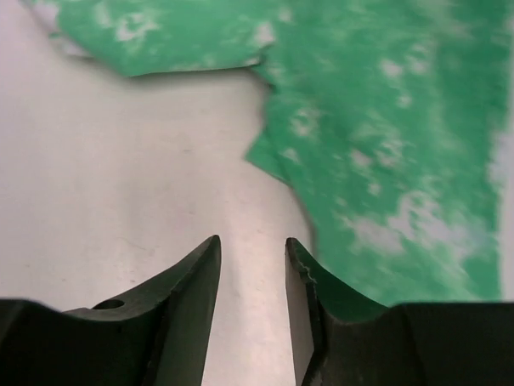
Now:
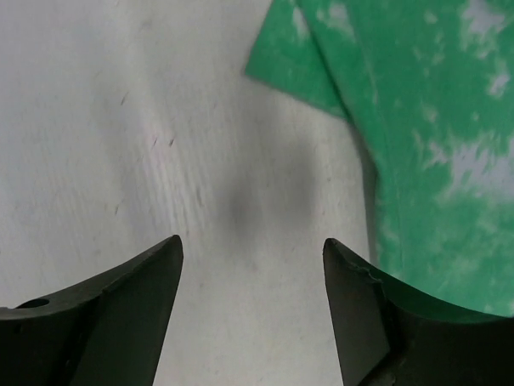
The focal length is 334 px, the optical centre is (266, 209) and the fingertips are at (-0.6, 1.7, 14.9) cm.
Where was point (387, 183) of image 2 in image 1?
[321, 236]
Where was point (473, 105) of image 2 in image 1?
[363, 197]
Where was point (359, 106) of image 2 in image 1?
[303, 193]
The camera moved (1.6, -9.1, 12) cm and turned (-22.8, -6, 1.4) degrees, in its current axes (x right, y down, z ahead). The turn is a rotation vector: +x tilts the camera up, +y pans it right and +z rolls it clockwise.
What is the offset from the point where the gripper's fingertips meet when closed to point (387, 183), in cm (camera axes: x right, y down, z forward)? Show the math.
In image 1: (321, 236)
Lens distortion: small
With the camera's turn undone = (321, 236) rotated by (22.8, 6, -1.4) degrees = (361, 96)
Disparity in y = 96 − 183 = -87 px
Pixels from centre = 96 − 209 = -113 px
Depth = (focal length × move down − pixels from centre × move ahead) / disparity = (334 × (-9.1) − (-113) × 12) / (-87) = (-3039.4 − (-1356)) / (-87) = -1683.4 / (-87) = 19.3 cm
Right of the camera = (x − centre x) × depth / focal length = (387 − 266) × 19.3 / 334 = 7.0 cm
Down from the camera = (y − centre y) × depth / focal length = (183 − 209) × 19.3 / 334 = -1.5 cm
Offset = (right, down, depth) − fingertips = (7.0, -1.5, 19.3) − (-0.6, 1.7, 14.9) = (7.6, -3.2, 4.4) cm
Between the fingers? no
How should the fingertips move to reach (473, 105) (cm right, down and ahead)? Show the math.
In image 1: (363, 197)
Lens distortion: small
With the camera's turn undone = (363, 197) rotated by (22.8, 6, -1.4) degrees = (413, 47)
Disparity in x = 413 − 473 = -60 px
Pixels from centre = 413 − 266 = 147 px
Depth = (focal length × move right − pixels from centre × move ahead) / disparity = (334 × 1.6 − 147 × 12) / (-60) = (534.4 − 1764) / (-60) = -1229.6 / (-60) = 20.5 cm
Right of the camera ≈ 12.9 cm
Down from the camera ≈ -6.5 cm
Offset = (right, down, depth) − fingertips = (12.9, -6.5, 20.5) − (-0.6, 1.7, 14.9) = (13.5, -8.2, 5.6) cm
Between the fingers? no
